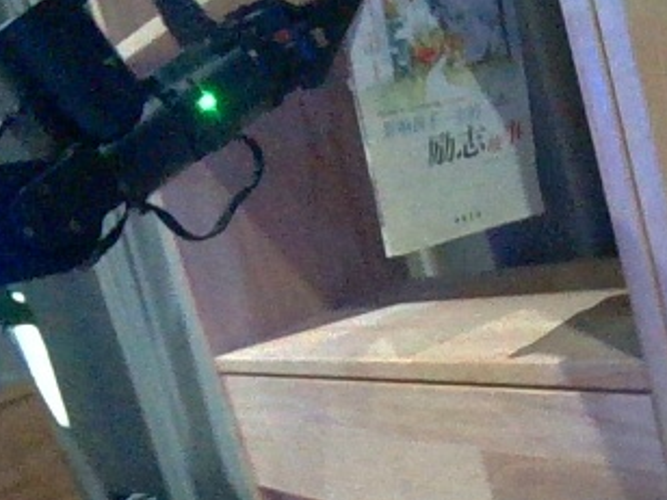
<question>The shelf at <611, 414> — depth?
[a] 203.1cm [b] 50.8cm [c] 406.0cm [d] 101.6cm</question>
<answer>[b]</answer>
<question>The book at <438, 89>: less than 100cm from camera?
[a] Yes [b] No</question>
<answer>[a]</answer>
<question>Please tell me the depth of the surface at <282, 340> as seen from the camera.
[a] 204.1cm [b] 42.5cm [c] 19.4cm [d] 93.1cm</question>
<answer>[d]</answer>
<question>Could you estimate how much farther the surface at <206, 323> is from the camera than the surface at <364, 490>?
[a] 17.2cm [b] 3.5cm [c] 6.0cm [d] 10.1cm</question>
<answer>[a]</answer>
